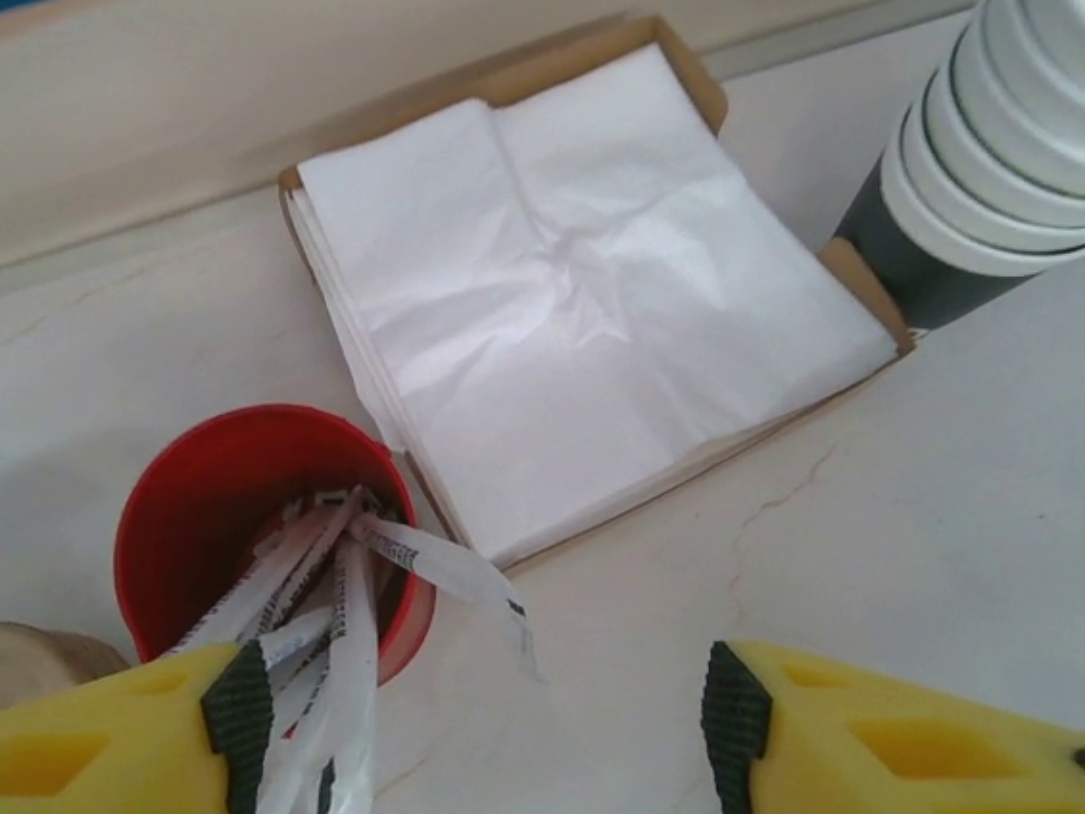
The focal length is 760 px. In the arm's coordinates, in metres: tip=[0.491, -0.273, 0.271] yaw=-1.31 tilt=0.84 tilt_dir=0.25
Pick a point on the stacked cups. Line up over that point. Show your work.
Stacked cups: at (989, 148)
Where the gripper would land: (481, 700)
Offset right in the picture ≈ 0.167 m
Offset up in the picture ≈ 0.163 m
Picture right, in the arm's axes = (cos(yaw), sin(yaw)) = (cos(-1.31), sin(-1.31)) = (0.258, -0.966)
Picture up, in the arm's axes = (-sin(yaw), cos(yaw)) = (0.966, 0.258)
Move = offset right × picture right + offset up × picture up = 0.167 × (0.258, -0.966) + 0.163 × (0.966, 0.258) = (0.201, -0.119) m
Goal = tip + move = (0.491, -0.273) + (0.201, -0.119) = (0.692, -0.392) m
Length of the move = √(0.201² + (-0.119)²) = 0.234 m
Lined up before the move (within 0.02 m)? 0.234 ≥ 0.02, so no
